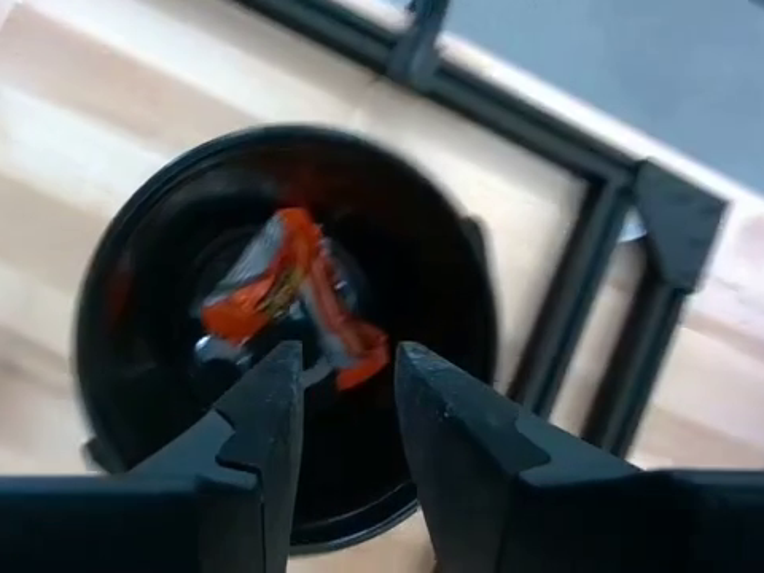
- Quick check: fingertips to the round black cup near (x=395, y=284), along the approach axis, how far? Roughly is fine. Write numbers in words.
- Fifteen centimetres.
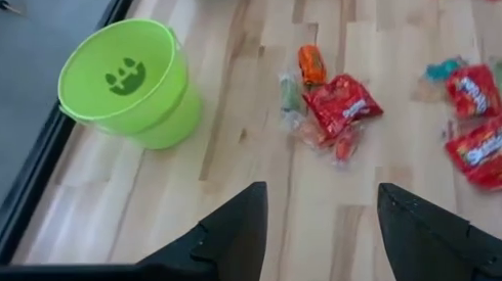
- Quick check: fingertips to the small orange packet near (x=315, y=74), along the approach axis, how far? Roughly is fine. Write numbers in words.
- Thirty-six centimetres.
